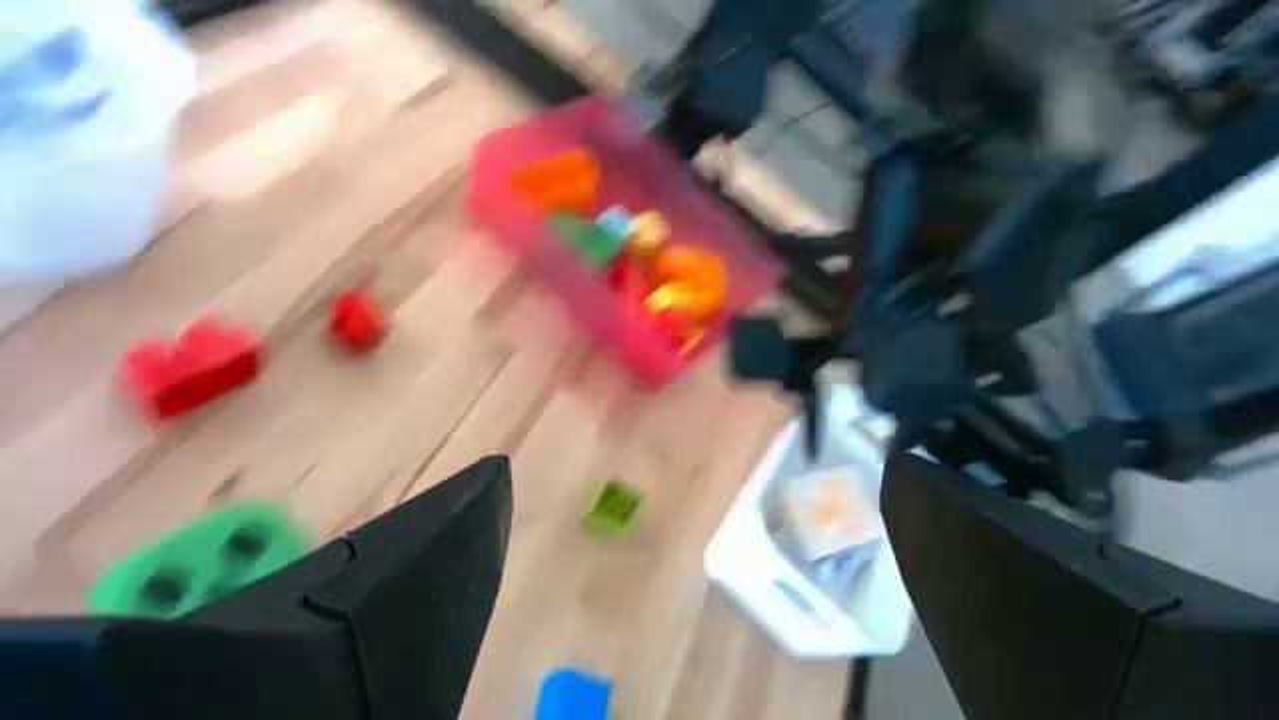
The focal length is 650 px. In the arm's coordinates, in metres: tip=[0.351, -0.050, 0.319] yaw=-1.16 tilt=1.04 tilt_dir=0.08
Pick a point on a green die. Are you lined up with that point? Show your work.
Green die: pixel (610, 519)
Spot straight below the gripper: (370, 706)
Offset right in the image ≈ 0.132 m
Offset up in the image ≈ 0.125 m
Image right, in the arm's axes = (cos(yaw), sin(yaw)) = (cos(-1.16), sin(-1.16)) = (0.399, -0.917)
Image up, in the arm's axes = (-sin(yaw), cos(yaw)) = (0.917, 0.399)
Move = offset right · image right + offset up · image up = 0.132 · (0.399, -0.917) + 0.125 · (0.917, 0.399) = (0.167, -0.071) m
New position = tip + move = (0.351, -0.050) + (0.167, -0.071) = (0.518, -0.121) m
Distance to move = √(0.167² + (-0.071)²) = 0.181 m
Lined up (within 0.02 m)? 0.181 ≥ 0.02, so no
